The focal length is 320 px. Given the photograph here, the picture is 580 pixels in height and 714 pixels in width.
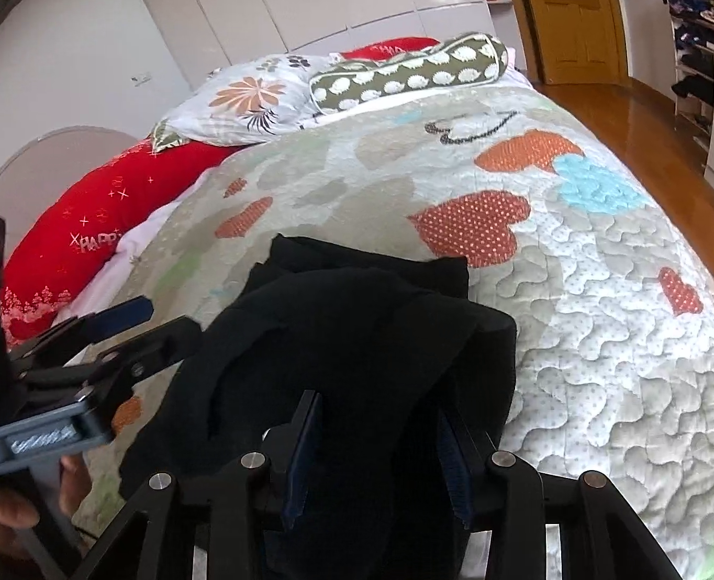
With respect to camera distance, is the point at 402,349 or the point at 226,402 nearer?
the point at 402,349

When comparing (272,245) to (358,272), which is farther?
(272,245)

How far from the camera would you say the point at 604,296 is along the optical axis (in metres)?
0.15

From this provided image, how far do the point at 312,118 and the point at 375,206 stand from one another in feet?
1.68

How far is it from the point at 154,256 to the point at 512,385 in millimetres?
573

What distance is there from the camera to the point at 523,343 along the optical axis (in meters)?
0.16

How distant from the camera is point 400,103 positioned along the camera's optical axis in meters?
0.55

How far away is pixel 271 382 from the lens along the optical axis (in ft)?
0.49

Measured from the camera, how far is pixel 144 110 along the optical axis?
1.58 m

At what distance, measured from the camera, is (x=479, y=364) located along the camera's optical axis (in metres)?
0.12

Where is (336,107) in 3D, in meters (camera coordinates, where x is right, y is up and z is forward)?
(-0.048, 0.394, 0.616)

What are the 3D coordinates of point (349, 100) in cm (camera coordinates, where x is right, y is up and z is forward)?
(-1.9, 40.0, 59.7)

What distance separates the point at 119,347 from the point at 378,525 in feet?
0.41

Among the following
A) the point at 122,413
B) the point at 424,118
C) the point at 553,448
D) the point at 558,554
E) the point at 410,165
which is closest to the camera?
the point at 558,554

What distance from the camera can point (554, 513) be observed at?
5.4 centimetres

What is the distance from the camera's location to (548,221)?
0.21m

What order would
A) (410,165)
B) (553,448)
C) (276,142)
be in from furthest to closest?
(276,142)
(410,165)
(553,448)

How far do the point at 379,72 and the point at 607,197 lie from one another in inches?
20.98

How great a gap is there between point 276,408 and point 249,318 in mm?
64

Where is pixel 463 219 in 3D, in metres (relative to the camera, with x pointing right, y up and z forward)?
(0.082, 0.057, 0.240)

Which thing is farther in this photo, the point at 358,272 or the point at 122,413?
the point at 122,413

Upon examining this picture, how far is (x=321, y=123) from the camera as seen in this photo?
0.63 metres

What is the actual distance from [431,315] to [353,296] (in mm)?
42
